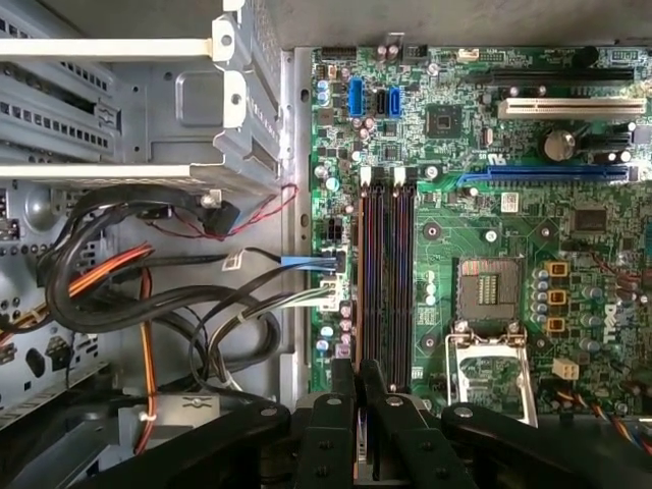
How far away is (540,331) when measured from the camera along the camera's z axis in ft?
0.886

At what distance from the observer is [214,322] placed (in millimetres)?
286

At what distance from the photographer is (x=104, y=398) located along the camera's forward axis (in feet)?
0.796

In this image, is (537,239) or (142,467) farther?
(537,239)

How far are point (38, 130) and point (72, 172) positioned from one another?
0.290 ft

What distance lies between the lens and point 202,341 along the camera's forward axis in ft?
0.848

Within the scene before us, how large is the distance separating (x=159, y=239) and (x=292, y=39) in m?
0.160

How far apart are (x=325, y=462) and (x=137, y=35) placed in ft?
0.880

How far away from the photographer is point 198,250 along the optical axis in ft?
0.915

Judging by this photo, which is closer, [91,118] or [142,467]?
[142,467]

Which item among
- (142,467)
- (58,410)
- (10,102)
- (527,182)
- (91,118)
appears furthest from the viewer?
(527,182)

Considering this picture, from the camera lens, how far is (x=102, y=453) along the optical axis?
0.777 ft

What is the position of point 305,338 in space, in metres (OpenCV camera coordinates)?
(-0.015, 0.062, 0.279)

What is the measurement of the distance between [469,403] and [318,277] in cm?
16.6

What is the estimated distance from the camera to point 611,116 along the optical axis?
251 mm

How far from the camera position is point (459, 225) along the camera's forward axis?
0.266 m

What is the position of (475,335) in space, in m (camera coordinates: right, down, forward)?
(0.098, 0.057, 0.266)

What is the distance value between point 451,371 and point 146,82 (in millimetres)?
287

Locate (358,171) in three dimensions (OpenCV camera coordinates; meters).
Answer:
(0.020, -0.050, 0.263)

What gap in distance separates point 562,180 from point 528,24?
97 millimetres

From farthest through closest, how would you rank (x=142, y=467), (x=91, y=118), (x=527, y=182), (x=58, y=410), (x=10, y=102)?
(x=527, y=182)
(x=91, y=118)
(x=58, y=410)
(x=10, y=102)
(x=142, y=467)

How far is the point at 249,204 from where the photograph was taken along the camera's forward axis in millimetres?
275

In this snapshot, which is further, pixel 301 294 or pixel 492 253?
pixel 492 253
